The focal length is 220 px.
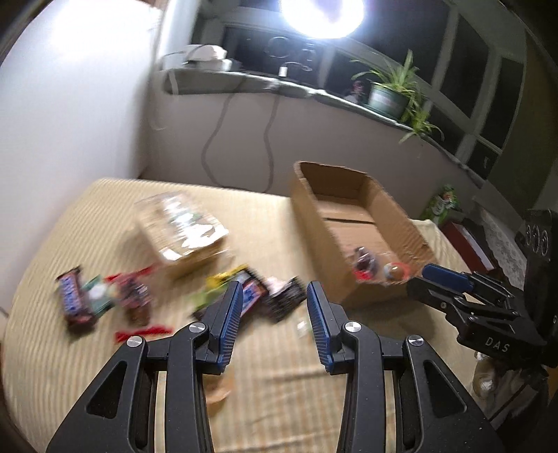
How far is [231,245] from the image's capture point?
10.57 inches

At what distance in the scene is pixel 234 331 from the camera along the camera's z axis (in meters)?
0.087

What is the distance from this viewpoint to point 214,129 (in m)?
0.547

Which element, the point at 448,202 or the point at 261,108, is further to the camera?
the point at 448,202

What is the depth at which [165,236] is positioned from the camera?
0.207 metres

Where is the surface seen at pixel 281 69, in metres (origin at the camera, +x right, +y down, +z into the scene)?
(0.018, -0.479, 0.500)

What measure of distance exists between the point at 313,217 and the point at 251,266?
10.2 centimetres

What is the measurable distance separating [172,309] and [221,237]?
3.82 inches

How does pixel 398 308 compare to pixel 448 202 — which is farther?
pixel 448 202

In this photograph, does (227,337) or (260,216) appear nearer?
(227,337)

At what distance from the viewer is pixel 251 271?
0.225m

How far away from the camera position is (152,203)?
0.748ft

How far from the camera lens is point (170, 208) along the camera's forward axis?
0.773 ft

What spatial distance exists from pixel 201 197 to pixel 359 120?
544 mm

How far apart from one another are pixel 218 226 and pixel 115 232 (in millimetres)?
148

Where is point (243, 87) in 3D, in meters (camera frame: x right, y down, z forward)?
(-0.086, -0.395, 0.487)

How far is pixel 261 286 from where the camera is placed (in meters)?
0.215
